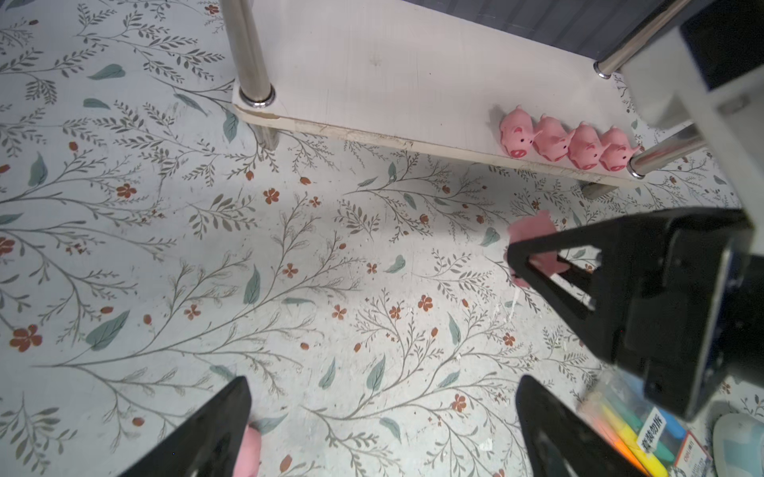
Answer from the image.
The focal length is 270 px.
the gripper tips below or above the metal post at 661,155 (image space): below
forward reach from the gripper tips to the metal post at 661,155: 26 cm
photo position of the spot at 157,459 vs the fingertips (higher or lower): lower
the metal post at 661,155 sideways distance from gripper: right: 34 cm
